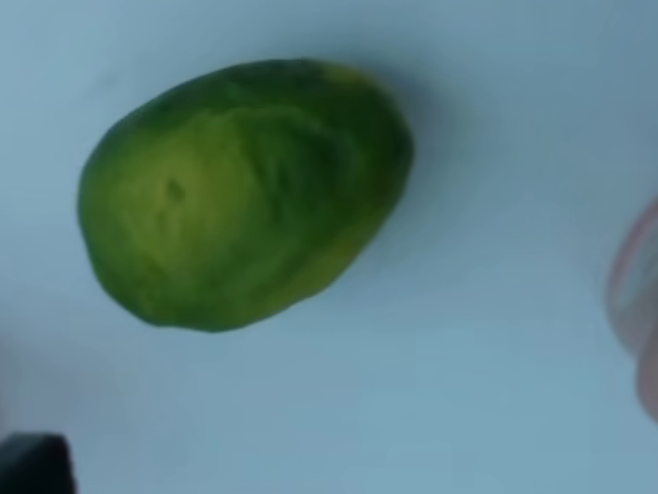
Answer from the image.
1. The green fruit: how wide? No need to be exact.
8 cm
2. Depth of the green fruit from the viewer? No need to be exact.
25 cm
